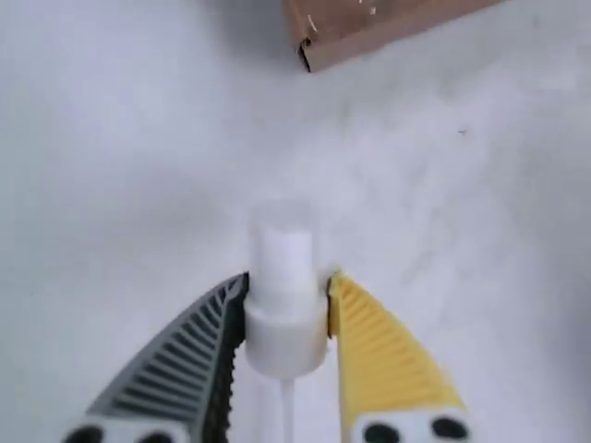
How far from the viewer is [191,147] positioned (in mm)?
202

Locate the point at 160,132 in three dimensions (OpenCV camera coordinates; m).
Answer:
(-0.066, -0.044, 0.202)

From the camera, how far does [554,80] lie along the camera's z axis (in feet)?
0.600

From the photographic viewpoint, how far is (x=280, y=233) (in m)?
0.115

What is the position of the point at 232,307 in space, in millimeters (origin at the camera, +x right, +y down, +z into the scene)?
(-18, 24, 116)

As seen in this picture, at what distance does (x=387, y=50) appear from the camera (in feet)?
0.613

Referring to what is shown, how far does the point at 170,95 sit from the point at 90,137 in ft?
0.151

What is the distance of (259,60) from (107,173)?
9.3 centimetres

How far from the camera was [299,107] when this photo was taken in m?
0.194

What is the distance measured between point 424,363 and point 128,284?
0.554 ft

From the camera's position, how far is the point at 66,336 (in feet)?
0.742

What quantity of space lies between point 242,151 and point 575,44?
0.154 meters

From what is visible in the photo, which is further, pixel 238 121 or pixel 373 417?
pixel 238 121

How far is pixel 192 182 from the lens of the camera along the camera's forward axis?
205 mm

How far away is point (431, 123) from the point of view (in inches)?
7.51
